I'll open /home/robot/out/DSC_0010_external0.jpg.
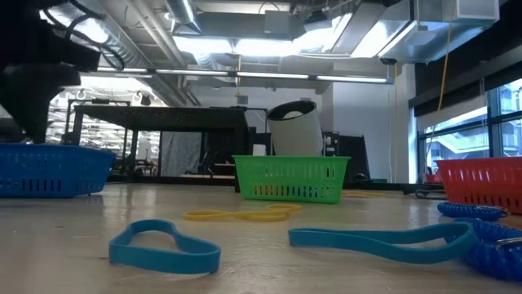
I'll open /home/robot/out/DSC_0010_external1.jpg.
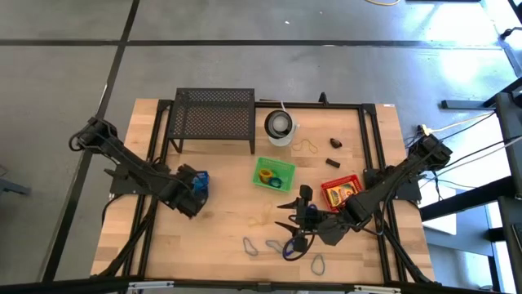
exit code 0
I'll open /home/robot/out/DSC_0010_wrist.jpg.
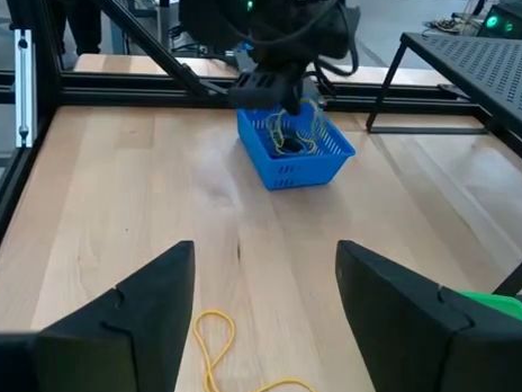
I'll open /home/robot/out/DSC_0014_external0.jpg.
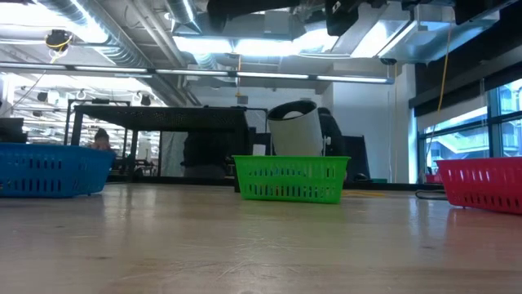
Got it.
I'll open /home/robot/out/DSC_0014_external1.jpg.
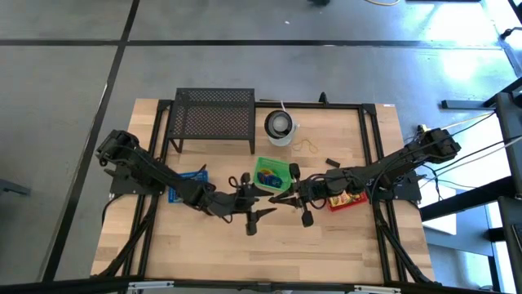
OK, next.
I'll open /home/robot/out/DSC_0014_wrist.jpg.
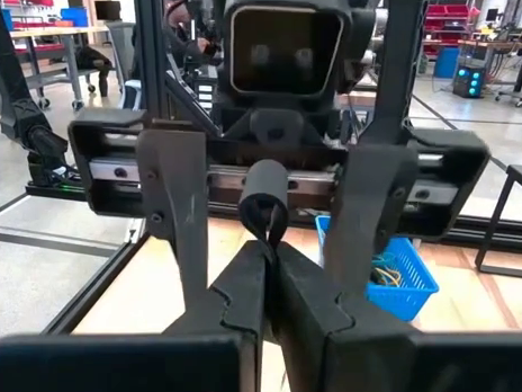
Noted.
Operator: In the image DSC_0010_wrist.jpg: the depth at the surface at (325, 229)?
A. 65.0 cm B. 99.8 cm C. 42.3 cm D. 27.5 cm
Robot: C. 42.3 cm
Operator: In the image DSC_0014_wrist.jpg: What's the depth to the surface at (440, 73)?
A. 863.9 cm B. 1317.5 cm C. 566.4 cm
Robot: C. 566.4 cm
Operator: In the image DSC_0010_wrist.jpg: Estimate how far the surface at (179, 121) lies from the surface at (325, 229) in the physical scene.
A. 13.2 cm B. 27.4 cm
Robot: B. 27.4 cm
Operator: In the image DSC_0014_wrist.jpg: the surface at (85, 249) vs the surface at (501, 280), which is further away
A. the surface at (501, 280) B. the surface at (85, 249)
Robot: B. the surface at (85, 249)
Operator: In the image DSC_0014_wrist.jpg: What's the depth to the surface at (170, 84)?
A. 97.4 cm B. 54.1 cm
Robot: B. 54.1 cm
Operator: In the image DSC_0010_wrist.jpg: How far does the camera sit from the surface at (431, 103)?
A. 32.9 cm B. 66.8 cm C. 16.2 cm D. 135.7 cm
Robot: B. 66.8 cm
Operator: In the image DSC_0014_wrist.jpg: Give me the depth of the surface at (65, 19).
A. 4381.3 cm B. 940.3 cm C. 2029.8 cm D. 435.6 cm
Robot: D. 435.6 cm
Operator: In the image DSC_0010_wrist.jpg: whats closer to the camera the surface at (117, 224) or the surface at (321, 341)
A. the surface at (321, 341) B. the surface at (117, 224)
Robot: A. the surface at (321, 341)
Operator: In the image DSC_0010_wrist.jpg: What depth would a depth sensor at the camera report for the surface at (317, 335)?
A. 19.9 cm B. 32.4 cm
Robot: B. 32.4 cm
